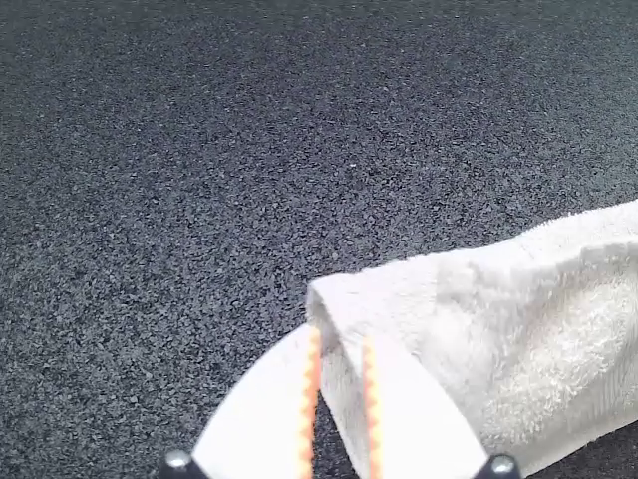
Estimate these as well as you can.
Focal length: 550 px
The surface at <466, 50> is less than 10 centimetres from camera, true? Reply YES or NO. NO
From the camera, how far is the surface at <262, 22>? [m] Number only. 0.293
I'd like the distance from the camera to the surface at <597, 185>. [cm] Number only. 25.7
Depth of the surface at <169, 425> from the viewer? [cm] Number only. 17.4
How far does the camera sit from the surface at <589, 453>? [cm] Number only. 18.1
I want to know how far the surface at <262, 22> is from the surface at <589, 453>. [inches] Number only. 11.0
